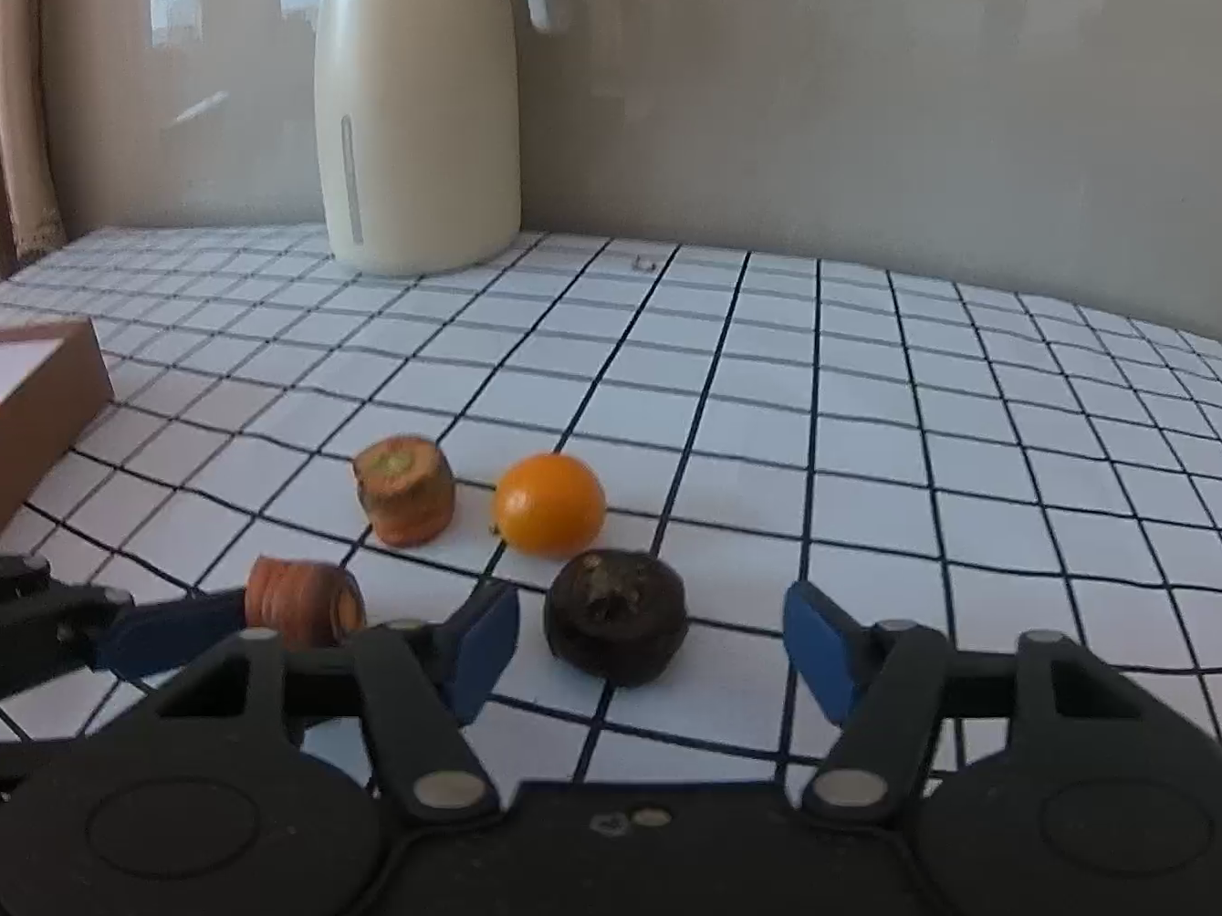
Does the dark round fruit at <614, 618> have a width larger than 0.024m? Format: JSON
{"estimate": true}
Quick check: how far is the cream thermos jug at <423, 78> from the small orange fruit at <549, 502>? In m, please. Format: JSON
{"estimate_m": 0.284}
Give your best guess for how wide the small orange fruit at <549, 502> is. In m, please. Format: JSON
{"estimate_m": 0.035}
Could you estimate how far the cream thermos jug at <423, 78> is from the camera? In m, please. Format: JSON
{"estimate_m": 0.337}
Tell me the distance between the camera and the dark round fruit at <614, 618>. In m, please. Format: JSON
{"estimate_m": 0.166}
